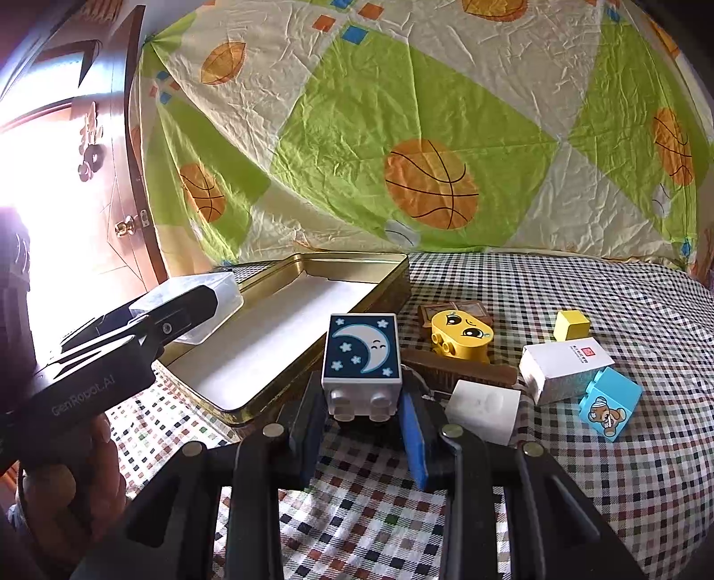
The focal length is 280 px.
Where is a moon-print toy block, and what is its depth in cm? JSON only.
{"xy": [360, 365], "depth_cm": 10.6}
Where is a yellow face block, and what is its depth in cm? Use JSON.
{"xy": [459, 335], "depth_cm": 21.0}
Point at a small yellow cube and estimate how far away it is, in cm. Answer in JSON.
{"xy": [571, 325], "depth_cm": 19.4}
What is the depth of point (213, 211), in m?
0.554
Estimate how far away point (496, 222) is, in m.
0.407
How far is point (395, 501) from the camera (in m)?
0.126
